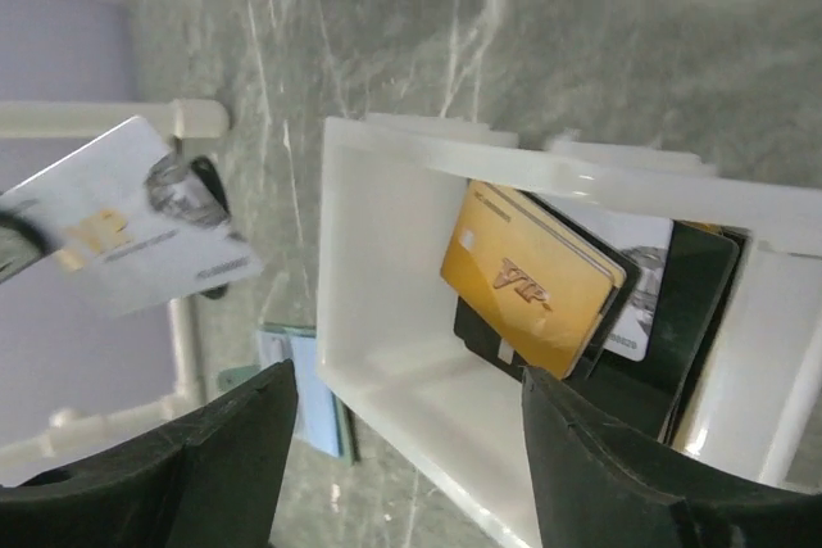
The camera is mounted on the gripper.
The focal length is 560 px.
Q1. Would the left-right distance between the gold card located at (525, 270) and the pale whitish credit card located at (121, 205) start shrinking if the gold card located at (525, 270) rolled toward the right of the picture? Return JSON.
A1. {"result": "no"}

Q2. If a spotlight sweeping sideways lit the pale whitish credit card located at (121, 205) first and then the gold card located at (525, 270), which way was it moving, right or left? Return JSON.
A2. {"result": "right"}

